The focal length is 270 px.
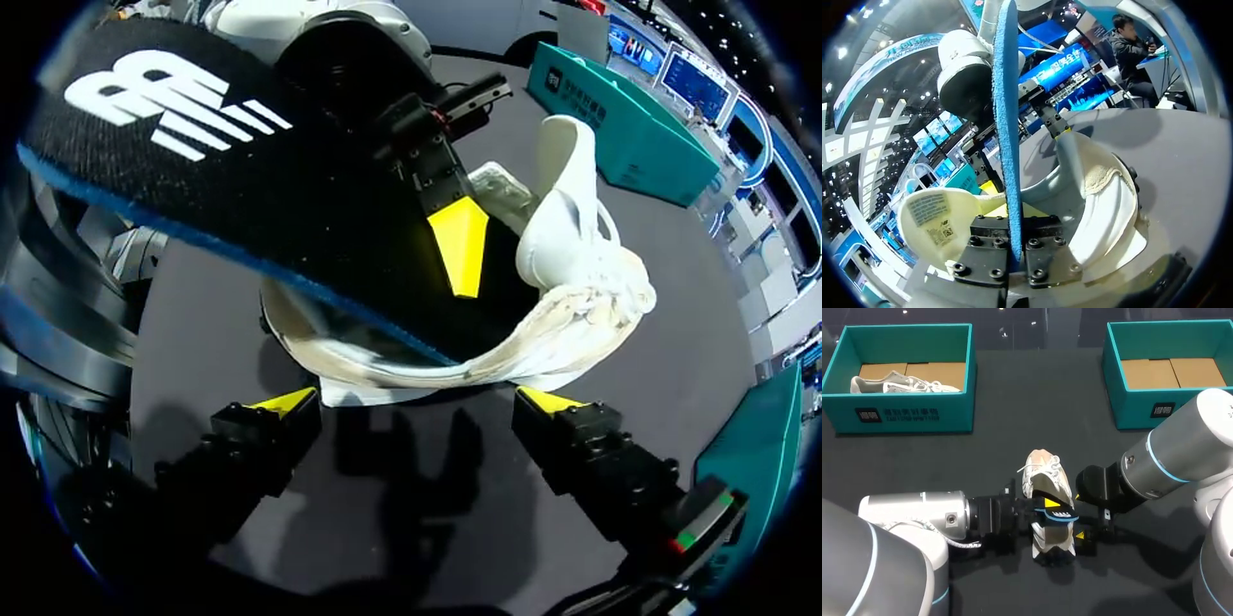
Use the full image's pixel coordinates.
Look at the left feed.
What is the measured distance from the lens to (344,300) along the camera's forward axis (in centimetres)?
6.4

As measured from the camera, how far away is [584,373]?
191mm

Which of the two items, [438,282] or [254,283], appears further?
[254,283]

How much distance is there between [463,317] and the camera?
11.0 centimetres

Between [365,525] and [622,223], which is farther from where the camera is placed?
[622,223]

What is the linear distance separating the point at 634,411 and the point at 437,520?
195 mm

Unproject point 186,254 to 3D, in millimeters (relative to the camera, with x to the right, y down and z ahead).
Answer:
(-257, -45, 222)

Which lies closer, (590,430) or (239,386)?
(590,430)

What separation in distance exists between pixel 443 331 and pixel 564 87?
54.4 cm

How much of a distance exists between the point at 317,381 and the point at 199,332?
12.8 centimetres

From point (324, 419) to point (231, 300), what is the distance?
5.28 inches

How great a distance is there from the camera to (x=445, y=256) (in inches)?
4.27

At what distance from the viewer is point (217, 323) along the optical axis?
0.193m

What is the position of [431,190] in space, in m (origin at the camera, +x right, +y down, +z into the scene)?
(0.007, -0.046, 0.114)

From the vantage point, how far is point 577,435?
0.063 meters

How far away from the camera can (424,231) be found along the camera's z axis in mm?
105

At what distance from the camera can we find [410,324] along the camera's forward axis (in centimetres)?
8.3
